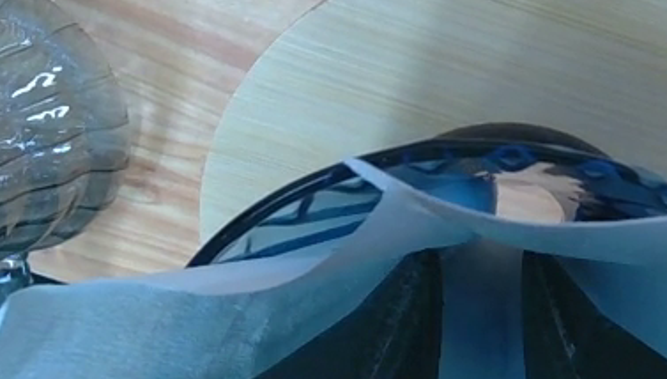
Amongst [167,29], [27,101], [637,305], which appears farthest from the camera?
[167,29]

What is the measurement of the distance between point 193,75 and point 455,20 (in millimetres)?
191

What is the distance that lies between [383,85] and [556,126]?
0.031 metres

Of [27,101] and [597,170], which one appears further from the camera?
[27,101]

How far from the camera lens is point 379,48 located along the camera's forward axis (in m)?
0.130

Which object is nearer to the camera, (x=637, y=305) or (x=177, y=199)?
(x=637, y=305)

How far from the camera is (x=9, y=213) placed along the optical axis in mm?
275

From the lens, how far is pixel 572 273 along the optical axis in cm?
11.6

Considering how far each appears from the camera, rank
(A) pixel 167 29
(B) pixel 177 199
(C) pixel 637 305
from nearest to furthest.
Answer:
(C) pixel 637 305, (A) pixel 167 29, (B) pixel 177 199

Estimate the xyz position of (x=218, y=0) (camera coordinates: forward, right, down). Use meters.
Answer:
(0.287, -0.040, -0.069)

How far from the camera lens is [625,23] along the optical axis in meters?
0.118

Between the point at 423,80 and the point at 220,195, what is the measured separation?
4.6 centimetres

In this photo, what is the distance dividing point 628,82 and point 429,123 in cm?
3.5

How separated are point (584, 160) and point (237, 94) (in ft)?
0.204

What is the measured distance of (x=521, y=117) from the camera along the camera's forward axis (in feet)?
0.423

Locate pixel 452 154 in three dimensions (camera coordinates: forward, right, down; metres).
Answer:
(0.127, 0.020, -0.006)

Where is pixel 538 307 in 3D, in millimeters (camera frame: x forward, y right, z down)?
(111, 31, 18)

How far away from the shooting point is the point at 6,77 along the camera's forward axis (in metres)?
0.265

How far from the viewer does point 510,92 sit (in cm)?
12.8

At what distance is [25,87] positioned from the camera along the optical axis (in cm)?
26.9

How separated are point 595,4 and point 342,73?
4.5cm

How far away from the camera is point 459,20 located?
4.91 inches

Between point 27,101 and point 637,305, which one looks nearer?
point 637,305
